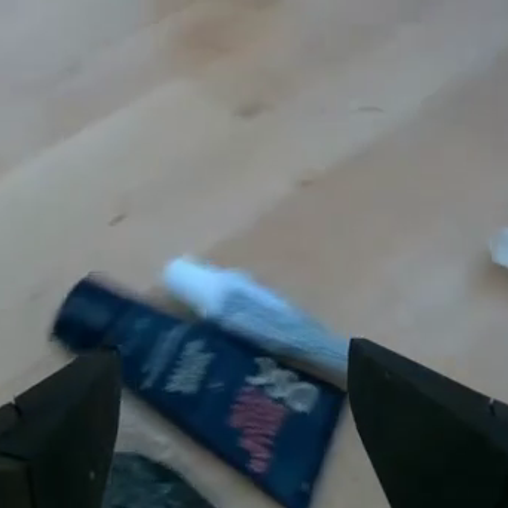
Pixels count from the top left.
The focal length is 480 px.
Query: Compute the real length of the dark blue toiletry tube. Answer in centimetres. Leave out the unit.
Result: 10
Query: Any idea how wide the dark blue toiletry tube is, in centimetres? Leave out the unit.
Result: 4
